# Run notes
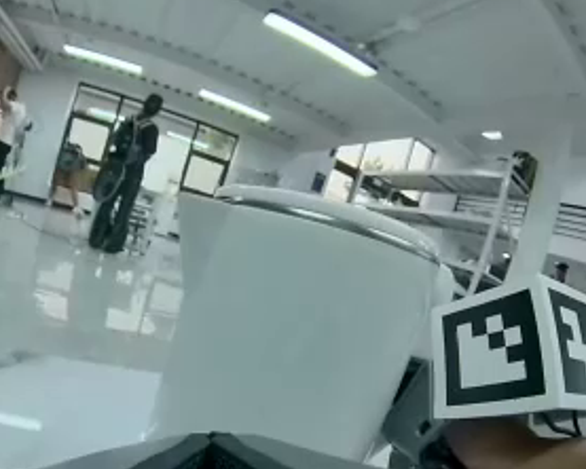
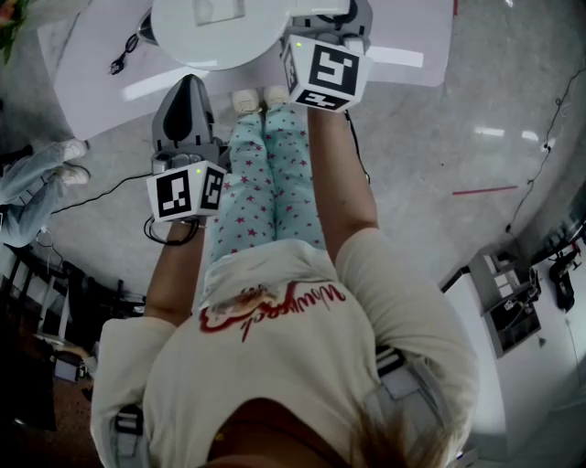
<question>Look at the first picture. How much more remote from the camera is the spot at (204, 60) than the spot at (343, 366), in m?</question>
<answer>The gap is 4.27 m.</answer>
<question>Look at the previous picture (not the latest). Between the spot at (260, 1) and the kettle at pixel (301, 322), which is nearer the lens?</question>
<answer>Should be the kettle at pixel (301, 322).</answer>
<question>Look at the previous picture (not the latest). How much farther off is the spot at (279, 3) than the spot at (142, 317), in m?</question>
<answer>It's 1.01 m deeper.</answer>
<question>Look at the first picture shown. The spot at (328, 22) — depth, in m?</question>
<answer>Close to 3.08 m.</answer>
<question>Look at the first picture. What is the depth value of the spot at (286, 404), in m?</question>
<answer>I'd say 0.14 m.</answer>
